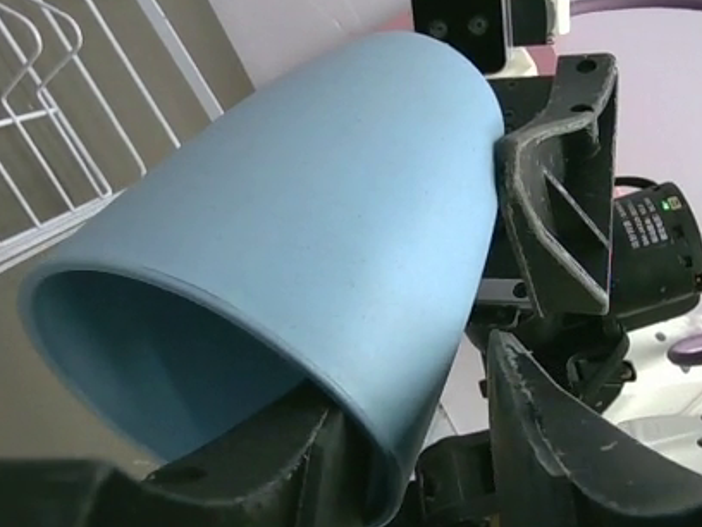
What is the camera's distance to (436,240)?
0.129m

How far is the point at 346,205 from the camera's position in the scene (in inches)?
4.69

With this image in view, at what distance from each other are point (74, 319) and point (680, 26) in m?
0.685

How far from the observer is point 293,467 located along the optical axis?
0.255ft

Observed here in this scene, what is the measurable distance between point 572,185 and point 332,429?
0.531 feet

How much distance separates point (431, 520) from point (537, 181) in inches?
15.38

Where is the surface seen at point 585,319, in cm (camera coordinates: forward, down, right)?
(33.7, 2.9, 12.2)

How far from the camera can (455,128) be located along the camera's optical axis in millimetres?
151

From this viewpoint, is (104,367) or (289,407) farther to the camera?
(104,367)

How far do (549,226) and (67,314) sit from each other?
0.431ft

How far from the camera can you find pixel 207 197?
115 millimetres

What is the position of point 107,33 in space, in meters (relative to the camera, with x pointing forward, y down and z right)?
(0.544, -0.179, -0.188)

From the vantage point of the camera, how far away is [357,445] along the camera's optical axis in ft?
0.283

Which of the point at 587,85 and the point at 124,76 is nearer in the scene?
the point at 587,85

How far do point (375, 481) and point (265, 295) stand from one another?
0.032 metres

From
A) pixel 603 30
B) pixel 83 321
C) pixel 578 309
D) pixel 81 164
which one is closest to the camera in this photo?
pixel 83 321

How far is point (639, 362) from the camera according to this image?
36.4cm

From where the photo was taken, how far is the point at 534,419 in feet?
0.302

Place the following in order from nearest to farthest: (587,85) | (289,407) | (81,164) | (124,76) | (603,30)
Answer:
(289,407) < (587,85) < (81,164) < (124,76) < (603,30)

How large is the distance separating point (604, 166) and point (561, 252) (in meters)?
0.063

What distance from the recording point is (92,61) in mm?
542

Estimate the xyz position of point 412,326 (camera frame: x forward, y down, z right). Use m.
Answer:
(0.116, 0.011, 0.011)

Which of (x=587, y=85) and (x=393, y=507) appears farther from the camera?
(x=587, y=85)
